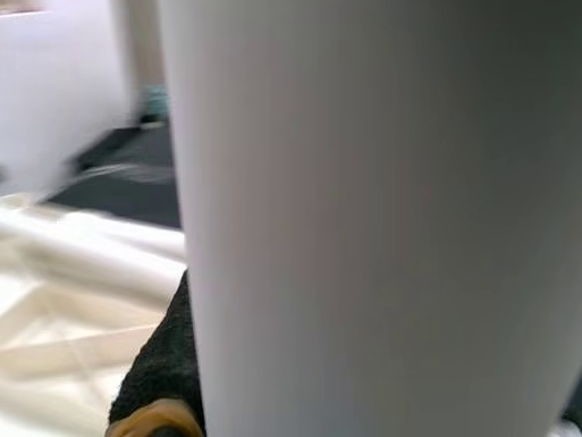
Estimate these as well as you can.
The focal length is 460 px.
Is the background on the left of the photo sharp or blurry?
blurry

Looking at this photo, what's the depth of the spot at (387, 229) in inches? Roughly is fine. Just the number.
2

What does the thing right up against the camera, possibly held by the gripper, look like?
a large, smooth, pale grey object

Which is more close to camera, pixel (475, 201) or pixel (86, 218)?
pixel (475, 201)

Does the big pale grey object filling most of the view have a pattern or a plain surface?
a plain surface

